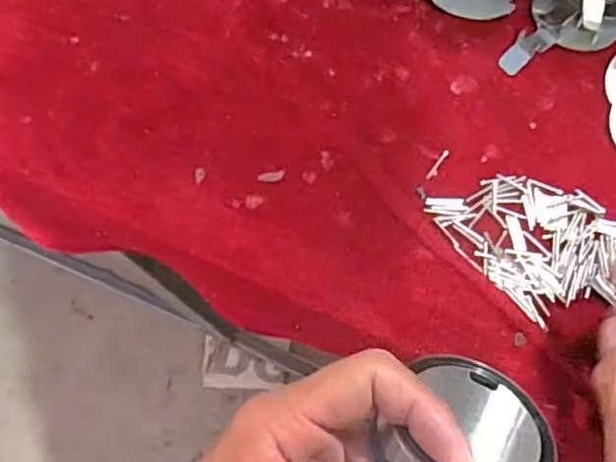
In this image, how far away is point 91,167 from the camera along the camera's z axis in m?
0.388

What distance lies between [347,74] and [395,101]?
0.032 m

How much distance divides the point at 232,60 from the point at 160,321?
0.764 m

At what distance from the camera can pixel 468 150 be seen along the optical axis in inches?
14.34

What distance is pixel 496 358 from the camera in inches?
12.78

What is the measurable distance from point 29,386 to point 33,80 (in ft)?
2.786

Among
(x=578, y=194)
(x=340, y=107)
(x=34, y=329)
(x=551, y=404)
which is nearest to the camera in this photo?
(x=551, y=404)

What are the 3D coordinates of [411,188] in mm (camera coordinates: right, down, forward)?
(57, -23, 360)

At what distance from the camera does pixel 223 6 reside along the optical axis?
0.413m

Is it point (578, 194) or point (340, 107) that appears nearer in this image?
point (578, 194)

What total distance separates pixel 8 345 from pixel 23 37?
86.1 cm

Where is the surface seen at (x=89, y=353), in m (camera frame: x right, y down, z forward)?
(-0.342, 0.198, 1.124)

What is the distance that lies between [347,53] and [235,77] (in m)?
0.066

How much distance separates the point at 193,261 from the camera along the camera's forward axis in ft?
1.210

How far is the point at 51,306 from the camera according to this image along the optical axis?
1163mm

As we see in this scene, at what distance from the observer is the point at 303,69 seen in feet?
1.295

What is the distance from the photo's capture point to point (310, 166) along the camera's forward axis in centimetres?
37.2

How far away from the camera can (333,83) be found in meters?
0.389

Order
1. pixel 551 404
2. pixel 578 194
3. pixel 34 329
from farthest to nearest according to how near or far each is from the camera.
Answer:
pixel 34 329
pixel 578 194
pixel 551 404

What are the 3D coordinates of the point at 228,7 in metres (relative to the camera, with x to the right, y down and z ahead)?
(-0.045, -0.133, 0.413)

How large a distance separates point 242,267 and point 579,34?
239mm

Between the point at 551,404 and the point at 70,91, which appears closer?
the point at 551,404

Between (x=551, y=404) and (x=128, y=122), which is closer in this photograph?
(x=551, y=404)
